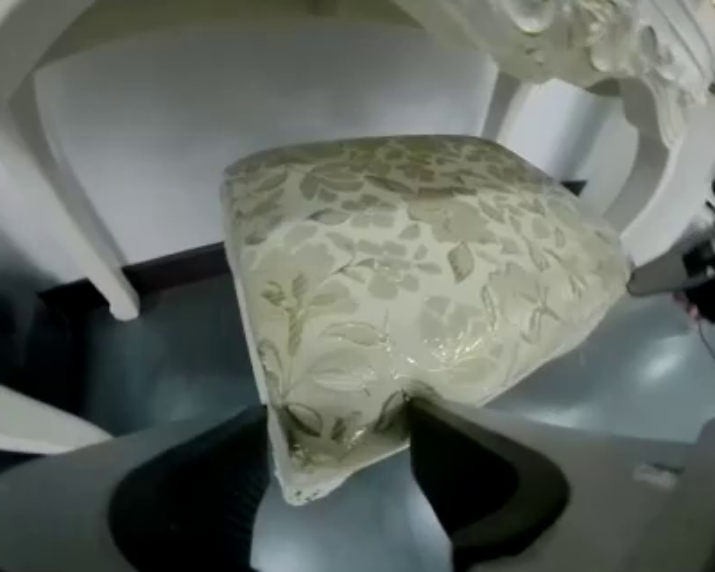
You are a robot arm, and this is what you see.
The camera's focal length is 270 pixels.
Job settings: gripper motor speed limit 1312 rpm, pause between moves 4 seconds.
Can you measure the surface at (524, 140) to the surface at (224, 330) in cm? Leave out the unit.
102.9
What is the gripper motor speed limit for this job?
The gripper motor speed limit is 1312 rpm.
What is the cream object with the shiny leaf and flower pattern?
A cushion or seat pad
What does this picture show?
A gripper with dark-tipped jaws holds a corner of a cream floral cushion above a grey floor, with ornate white furniture and a pale wall behind it.
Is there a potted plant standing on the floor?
No, there is no potted plant on the floor.
